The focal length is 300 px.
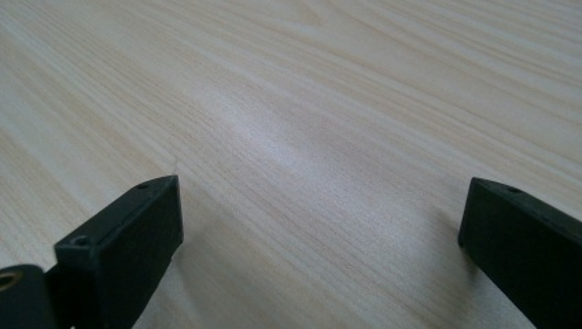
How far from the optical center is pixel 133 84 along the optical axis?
0.134 metres

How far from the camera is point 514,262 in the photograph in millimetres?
66

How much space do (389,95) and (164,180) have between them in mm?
96

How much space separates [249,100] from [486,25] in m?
0.122

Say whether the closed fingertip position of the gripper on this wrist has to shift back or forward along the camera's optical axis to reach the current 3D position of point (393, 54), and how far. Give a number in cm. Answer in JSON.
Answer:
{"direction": "forward", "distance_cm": 2.5}

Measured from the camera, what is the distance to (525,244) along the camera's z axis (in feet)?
0.204

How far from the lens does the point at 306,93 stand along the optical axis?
12.8 cm

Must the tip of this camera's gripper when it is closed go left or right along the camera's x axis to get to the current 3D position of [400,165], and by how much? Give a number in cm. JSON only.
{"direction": "right", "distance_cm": 3.2}

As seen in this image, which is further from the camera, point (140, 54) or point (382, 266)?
point (140, 54)

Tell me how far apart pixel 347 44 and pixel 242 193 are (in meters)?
0.088

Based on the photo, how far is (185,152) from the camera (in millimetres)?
117

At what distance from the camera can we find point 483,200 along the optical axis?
7.4cm

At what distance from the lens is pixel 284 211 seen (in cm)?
10.4

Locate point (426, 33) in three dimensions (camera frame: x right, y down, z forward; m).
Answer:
(0.066, -0.063, 0.144)

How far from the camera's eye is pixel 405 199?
0.345 ft

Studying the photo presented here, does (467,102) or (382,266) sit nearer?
(382,266)

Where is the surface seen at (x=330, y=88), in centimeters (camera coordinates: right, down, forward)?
(1.7, -3.3, 12.9)

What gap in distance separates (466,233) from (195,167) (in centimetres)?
9.4

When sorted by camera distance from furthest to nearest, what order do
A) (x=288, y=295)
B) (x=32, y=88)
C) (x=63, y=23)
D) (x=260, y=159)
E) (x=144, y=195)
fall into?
1. (x=63, y=23)
2. (x=32, y=88)
3. (x=260, y=159)
4. (x=288, y=295)
5. (x=144, y=195)

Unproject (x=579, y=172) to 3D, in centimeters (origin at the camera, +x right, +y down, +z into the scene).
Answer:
(10.4, 0.3, 10.7)

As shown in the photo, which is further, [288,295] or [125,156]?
[125,156]

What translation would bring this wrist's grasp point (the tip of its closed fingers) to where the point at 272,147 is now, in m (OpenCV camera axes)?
(-0.016, -0.013, 0.004)

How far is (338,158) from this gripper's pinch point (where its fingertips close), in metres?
0.013

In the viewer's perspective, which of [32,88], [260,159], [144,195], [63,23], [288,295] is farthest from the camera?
[63,23]

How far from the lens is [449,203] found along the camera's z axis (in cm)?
10.4

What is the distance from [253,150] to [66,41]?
118 mm

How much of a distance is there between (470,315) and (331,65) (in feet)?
0.354
